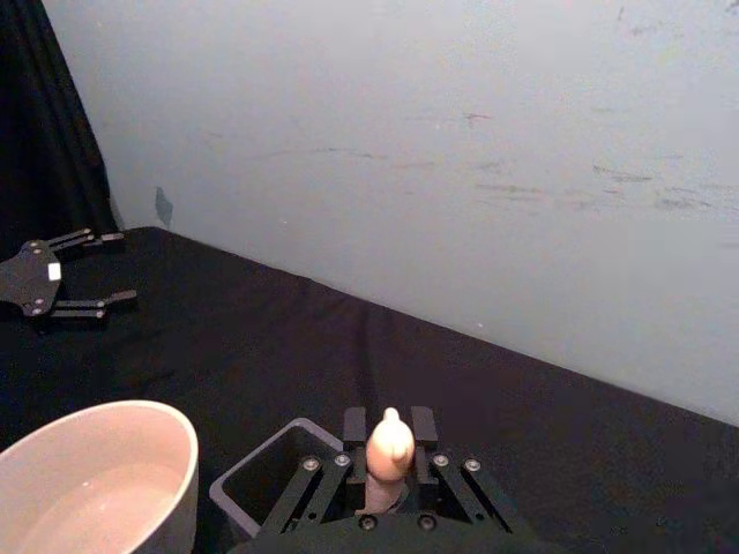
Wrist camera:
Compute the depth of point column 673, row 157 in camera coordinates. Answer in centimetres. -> 30.9 cm
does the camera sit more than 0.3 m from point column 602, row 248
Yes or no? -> yes
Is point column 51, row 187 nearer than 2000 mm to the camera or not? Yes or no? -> yes
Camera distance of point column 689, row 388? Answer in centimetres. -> 36.3 cm
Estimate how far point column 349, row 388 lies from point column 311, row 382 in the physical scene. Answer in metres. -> 0.037 m
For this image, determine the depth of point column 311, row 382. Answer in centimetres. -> 42.3 cm
